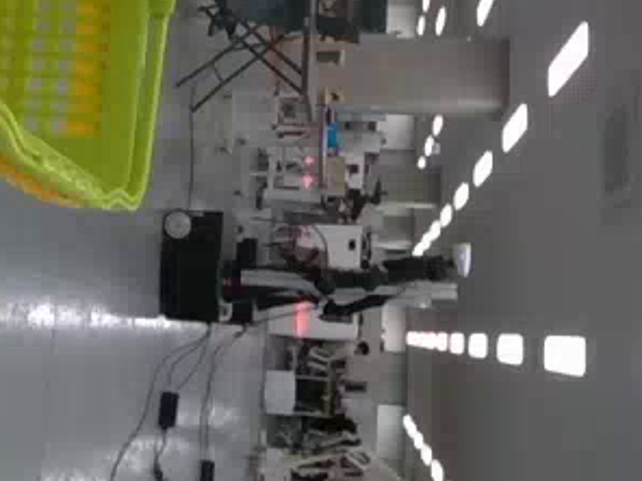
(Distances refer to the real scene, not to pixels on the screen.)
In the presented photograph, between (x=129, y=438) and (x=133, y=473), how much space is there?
0.679ft

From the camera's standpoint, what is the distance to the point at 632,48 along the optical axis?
5.488 metres

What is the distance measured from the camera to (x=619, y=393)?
5.508m

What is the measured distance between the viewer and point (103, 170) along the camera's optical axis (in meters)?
0.480

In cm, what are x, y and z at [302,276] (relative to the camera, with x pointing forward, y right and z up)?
(455.5, -10.8, -18.6)

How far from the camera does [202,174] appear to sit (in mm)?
5550

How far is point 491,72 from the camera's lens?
26.079 ft

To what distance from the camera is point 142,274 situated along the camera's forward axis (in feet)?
13.557

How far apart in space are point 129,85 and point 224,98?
5751mm

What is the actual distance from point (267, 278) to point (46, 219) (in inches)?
76.36

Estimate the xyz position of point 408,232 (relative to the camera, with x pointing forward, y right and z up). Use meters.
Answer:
(8.868, 0.854, 0.084)

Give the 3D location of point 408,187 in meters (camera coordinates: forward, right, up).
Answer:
(8.693, 0.840, 0.535)

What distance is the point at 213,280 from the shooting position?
14.572 ft

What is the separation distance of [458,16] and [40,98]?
29.899 feet

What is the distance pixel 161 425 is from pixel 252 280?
0.952 metres

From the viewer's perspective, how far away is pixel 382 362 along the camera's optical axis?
9.272m

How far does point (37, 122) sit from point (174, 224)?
13.291 ft

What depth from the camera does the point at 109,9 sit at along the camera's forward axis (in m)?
0.491
